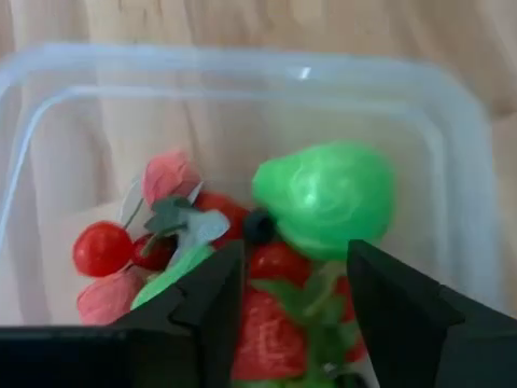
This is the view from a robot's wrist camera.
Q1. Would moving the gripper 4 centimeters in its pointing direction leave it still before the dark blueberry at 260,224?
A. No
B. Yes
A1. A. No

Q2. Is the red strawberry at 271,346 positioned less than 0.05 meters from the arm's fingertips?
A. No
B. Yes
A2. B. Yes

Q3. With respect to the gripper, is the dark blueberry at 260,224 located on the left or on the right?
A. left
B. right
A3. A. left

